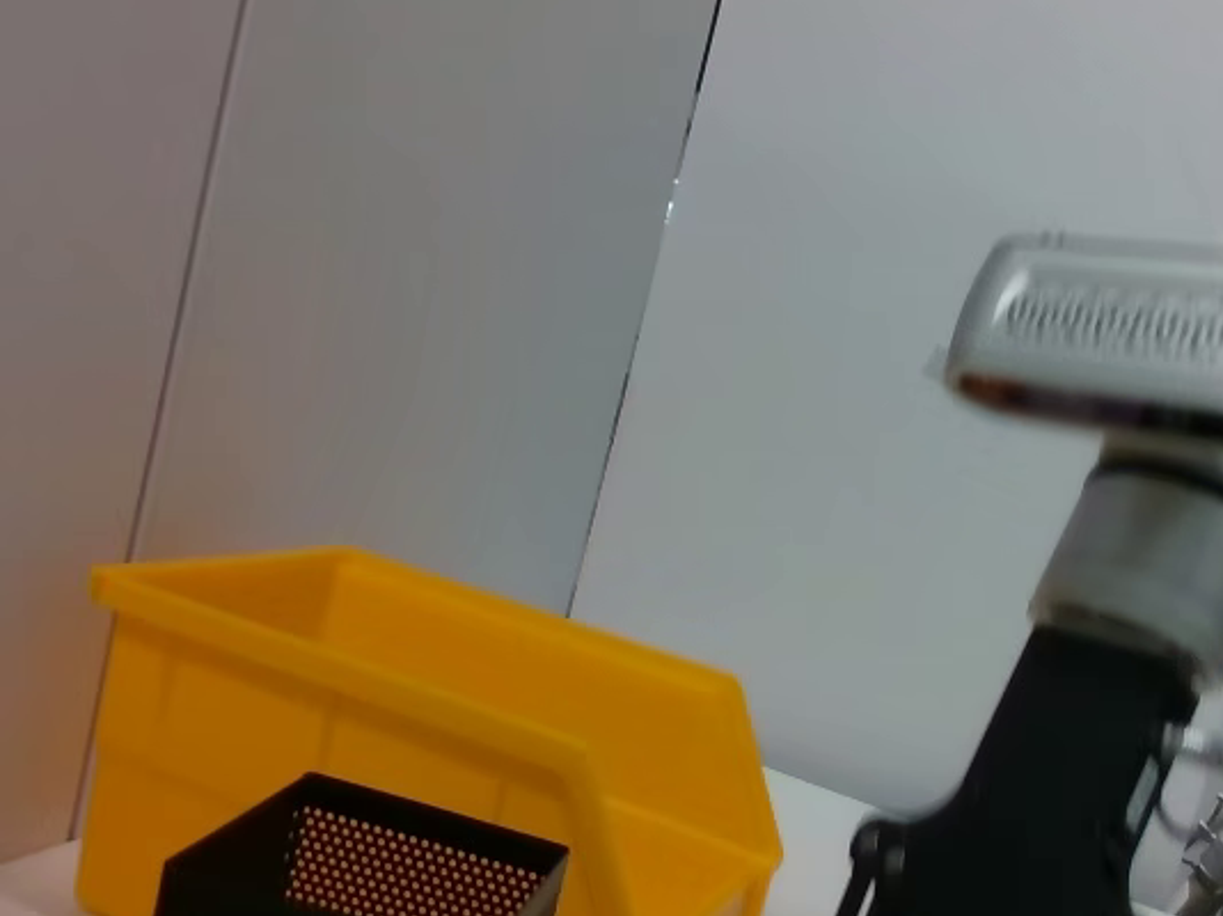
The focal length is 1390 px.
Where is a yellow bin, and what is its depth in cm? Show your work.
Location: (262, 669)
Opposite edges: (104, 696), (761, 904)
Span in the image = √((761 − 104)² + (904 − 696)²) = 689 px
True span ≈ 23.8 cm
Depth = focal length × true span ÷ span in the image = 1390 × 23.8 ÷ 689 = 48.0 cm
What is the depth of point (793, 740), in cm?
87.1
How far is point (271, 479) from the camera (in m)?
0.584
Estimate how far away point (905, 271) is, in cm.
83.3
